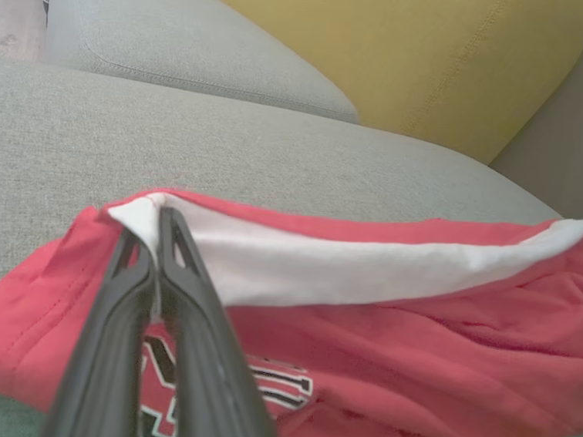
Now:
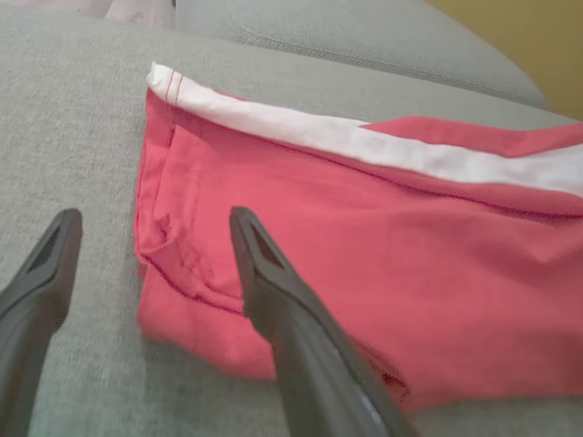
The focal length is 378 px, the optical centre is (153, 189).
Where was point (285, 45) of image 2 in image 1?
[136, 71]
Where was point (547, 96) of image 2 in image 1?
[360, 110]
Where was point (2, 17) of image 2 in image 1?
out of view
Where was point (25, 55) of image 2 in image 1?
out of view
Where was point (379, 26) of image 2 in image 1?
[220, 53]
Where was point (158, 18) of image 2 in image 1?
[32, 41]
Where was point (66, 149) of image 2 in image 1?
out of view
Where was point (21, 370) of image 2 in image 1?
on the gripper
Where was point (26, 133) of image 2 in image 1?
out of view
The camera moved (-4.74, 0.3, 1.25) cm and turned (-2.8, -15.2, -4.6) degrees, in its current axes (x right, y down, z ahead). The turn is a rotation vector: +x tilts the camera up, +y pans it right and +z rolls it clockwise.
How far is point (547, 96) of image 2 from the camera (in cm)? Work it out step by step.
Same point in image 1: (360, 110)
Lens distortion: too large to triangulate
Estimated depth ≈ 61.5 cm
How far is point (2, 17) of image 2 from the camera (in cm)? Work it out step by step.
Same point in image 1: out of view, so can't triangulate
Estimated depth ≈ 30.0 cm
